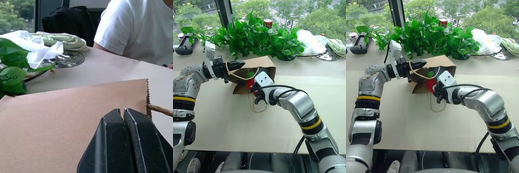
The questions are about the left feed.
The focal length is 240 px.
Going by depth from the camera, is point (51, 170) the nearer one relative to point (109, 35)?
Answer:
Yes
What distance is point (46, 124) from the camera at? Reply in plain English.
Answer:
Point (46, 124) sits about 0.155 metres away.
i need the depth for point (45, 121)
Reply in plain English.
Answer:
About 0.160 metres.
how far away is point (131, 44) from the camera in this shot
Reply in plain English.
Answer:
Maybe 0.921 metres.
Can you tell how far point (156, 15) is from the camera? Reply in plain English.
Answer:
Roughly 0.879 metres from the viewpoint.
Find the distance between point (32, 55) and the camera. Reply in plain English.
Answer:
The depth is 0.537 metres.
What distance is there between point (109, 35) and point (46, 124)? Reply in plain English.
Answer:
My estimate is 0.757 metres.
